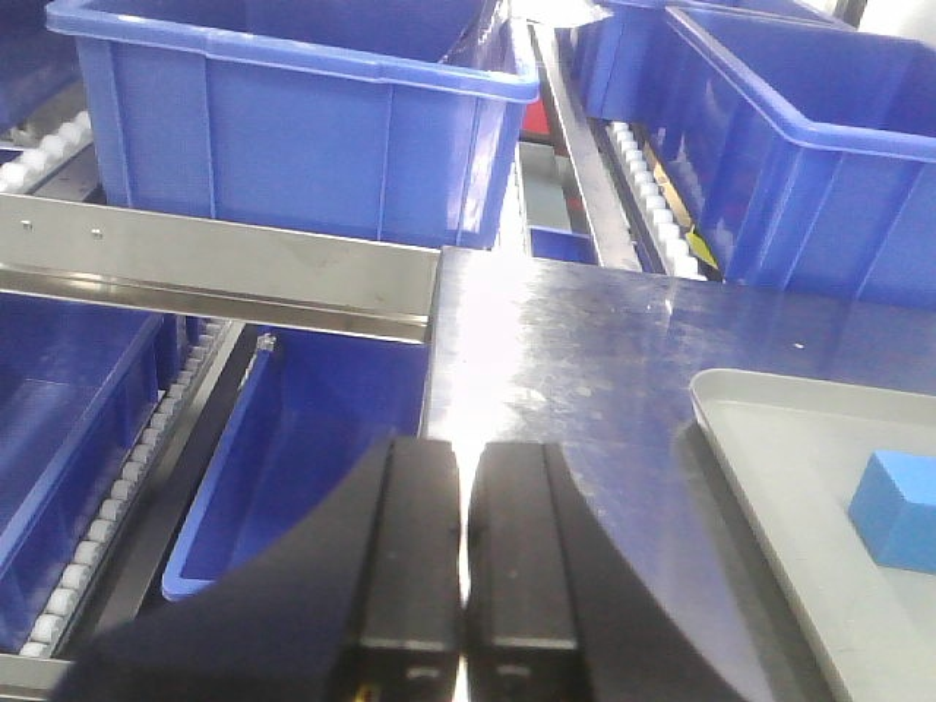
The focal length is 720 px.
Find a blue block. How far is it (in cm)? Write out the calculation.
Pixel: (892, 511)
Edges: (892, 452), (892, 566)
Size in the image = 566 − 452 = 114 px
Real size ≈ 4.7 cm
Distance from the camera = focal length × real size / size in the image = 720 × 4.7 / 114 = 29.7 cm
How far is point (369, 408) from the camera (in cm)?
116.2
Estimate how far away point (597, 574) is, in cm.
8.6
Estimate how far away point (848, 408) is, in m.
0.417
